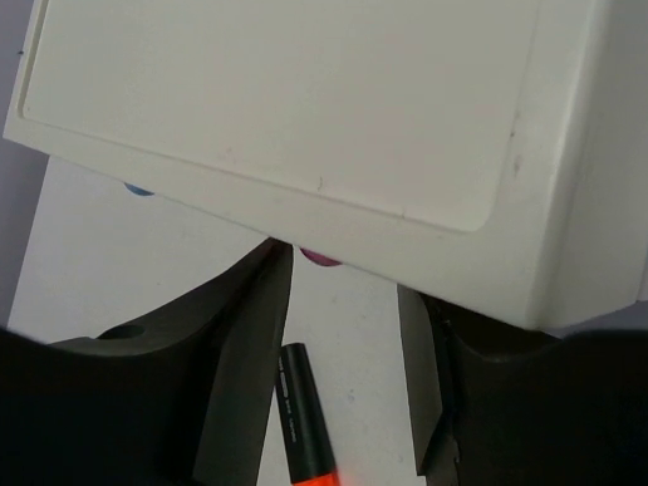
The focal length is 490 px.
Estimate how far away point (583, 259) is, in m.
0.08
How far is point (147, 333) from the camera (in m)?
0.08
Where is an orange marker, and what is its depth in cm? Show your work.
Location: (309, 453)
Endpoints: (281, 420), (322, 413)
Size in pixels = sqrt((322 - 281)^2 + (420 - 413)^2) = 42 px
Actual size ≈ 2.4 cm
Distance from the camera = focal length * actual size / size in pixels = 490 * 2.4 / 42 = 28.0 cm
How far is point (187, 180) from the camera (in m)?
0.11
